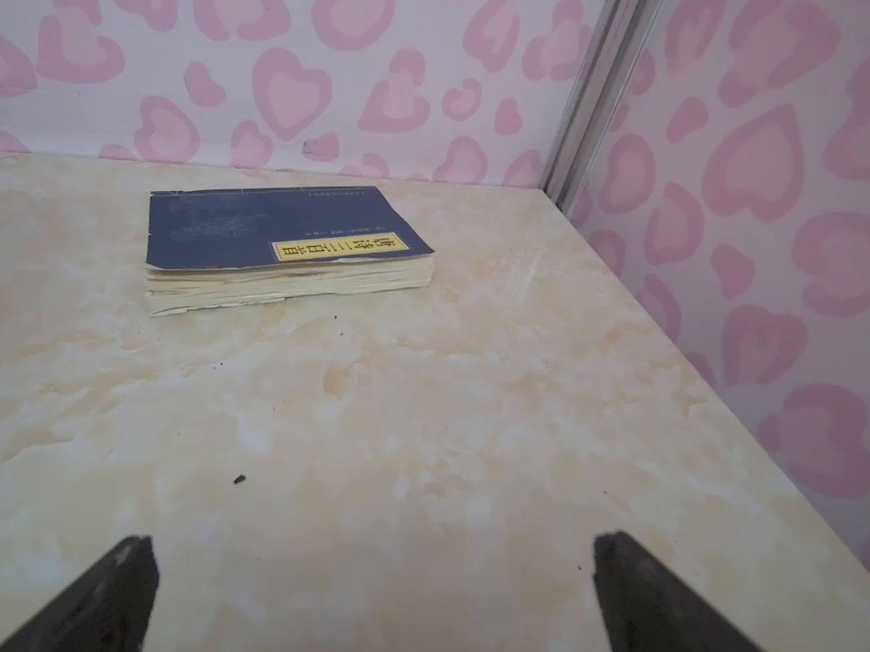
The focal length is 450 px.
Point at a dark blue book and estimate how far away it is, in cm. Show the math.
Pixel: (282, 248)
Endpoints: (148, 254), (426, 244)
Size in pixels = sqrt((426 - 148)^2 + (254 - 244)^2) = 278 px
Actual size: about 18.5 cm
Depth = focal length * actual size / size in pixels = 450 * 18.5 / 278 = 29.9 cm
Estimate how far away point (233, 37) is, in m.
0.39
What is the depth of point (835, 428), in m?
0.28
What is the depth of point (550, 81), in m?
0.46
